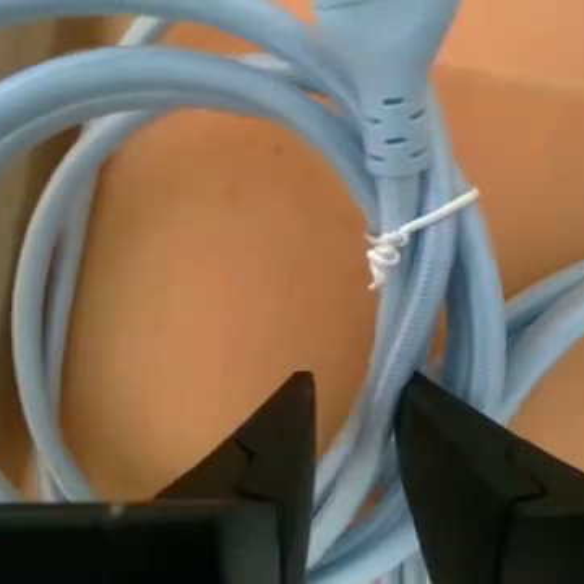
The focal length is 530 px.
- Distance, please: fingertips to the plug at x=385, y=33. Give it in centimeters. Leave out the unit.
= 6.7
